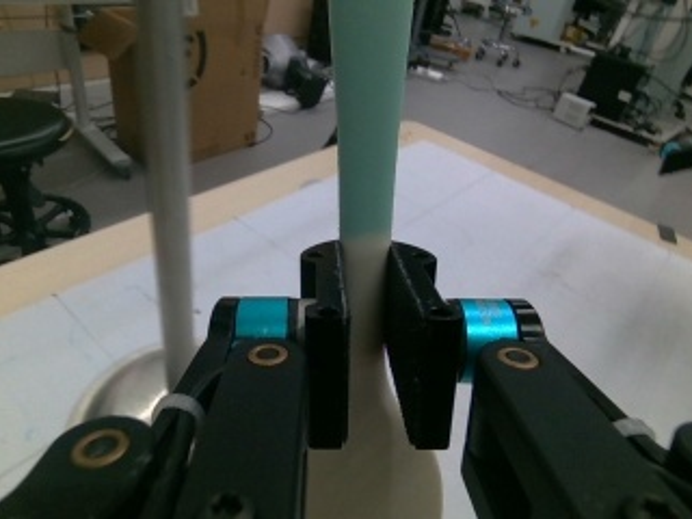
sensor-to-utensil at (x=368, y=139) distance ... 86 millimetres.
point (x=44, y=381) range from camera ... 320 millimetres.
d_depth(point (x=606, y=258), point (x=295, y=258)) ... 110 millimetres.
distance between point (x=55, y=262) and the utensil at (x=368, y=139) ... 435 millimetres.
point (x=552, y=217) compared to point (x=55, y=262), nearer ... Point (x=55, y=262).
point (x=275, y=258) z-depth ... 477 millimetres.
